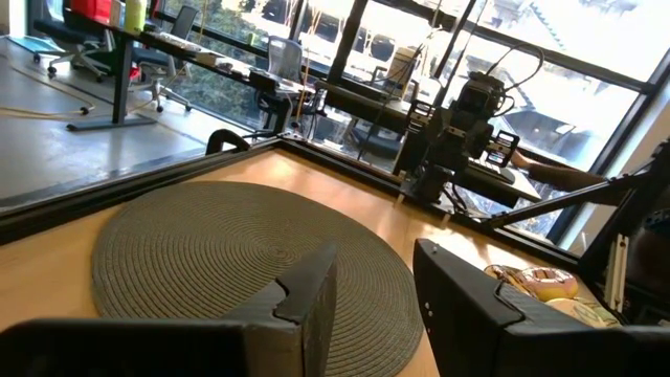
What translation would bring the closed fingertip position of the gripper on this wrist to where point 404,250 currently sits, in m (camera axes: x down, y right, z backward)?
(0.078, 0.097, -0.439)

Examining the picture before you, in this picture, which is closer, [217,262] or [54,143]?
[217,262]

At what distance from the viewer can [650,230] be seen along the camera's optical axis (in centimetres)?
61.0

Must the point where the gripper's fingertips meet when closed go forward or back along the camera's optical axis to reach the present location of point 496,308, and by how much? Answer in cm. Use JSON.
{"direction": "back", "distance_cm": 4.8}

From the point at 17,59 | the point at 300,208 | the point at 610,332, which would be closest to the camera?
the point at 610,332

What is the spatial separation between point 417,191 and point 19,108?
232.6 centimetres

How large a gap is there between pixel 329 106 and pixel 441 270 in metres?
0.999

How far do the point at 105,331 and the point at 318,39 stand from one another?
2.729 metres

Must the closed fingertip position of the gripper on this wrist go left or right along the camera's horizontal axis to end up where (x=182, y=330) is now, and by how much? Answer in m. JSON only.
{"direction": "left", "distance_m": 0.026}

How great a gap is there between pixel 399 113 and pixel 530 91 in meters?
1.848

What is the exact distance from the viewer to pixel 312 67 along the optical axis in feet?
8.436

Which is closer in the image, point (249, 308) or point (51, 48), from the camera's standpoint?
point (249, 308)

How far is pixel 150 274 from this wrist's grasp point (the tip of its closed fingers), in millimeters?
278

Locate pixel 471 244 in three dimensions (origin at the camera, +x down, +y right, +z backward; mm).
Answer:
(106, 265, -670)

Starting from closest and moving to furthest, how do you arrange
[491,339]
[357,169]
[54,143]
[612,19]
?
1. [491,339]
2. [357,169]
3. [54,143]
4. [612,19]

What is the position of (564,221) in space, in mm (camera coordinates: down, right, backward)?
(190, 1405, -2080)

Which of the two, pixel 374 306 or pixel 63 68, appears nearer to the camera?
pixel 374 306

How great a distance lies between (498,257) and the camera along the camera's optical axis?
0.661 metres

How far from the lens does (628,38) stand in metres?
2.046

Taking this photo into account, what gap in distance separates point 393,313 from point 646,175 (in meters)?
0.508

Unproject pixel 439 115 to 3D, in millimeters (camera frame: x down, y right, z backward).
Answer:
(-132, 178, -595)

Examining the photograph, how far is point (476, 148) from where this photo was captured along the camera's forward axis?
0.571 m

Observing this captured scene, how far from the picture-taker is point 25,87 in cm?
217.7

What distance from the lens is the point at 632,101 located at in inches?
84.10

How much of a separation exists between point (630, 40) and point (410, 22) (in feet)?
4.378

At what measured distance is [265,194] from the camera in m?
0.556

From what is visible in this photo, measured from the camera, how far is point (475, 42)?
2.357 meters
